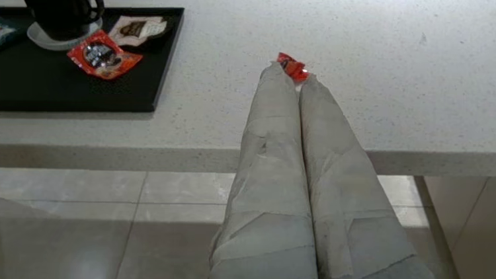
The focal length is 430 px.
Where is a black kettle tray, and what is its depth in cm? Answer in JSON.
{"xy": [24, 78], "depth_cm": 54.6}
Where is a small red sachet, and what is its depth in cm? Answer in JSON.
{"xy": [98, 55], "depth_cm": 56.2}
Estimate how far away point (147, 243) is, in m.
1.343
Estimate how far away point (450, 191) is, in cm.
128.3
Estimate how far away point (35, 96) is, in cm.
51.4
